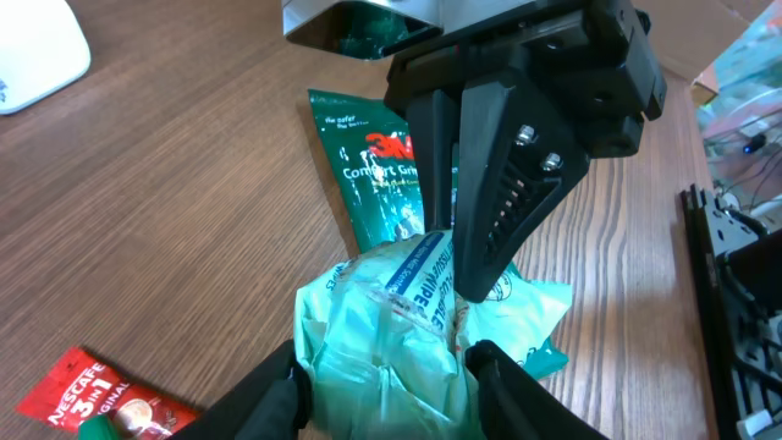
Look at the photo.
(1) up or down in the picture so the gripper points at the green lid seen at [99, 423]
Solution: The answer is down.
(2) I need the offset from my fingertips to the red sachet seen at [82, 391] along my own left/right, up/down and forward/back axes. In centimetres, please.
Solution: It needs 15.1cm left, 8.8cm down and 6.5cm forward.
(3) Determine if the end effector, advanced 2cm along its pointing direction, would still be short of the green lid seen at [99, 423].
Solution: Yes.
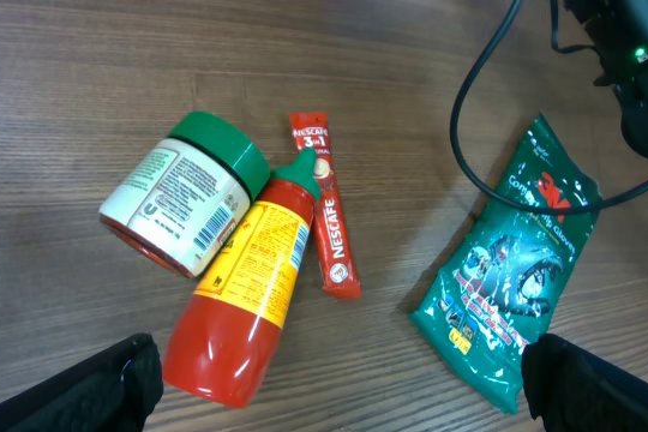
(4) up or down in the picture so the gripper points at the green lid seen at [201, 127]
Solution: The answer is up.
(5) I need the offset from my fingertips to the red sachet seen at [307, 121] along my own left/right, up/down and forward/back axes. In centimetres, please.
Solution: It needs 3.2cm left, 0.3cm up and 24.5cm forward.
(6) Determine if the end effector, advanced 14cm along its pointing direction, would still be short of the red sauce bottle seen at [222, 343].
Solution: No.
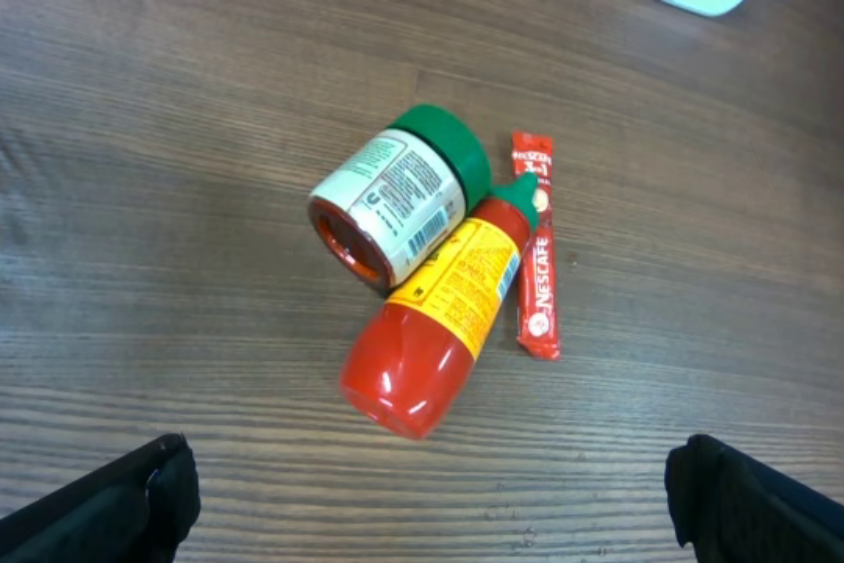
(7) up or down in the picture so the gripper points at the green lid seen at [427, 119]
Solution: The answer is up.
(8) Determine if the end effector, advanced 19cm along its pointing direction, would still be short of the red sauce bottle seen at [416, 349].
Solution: No.
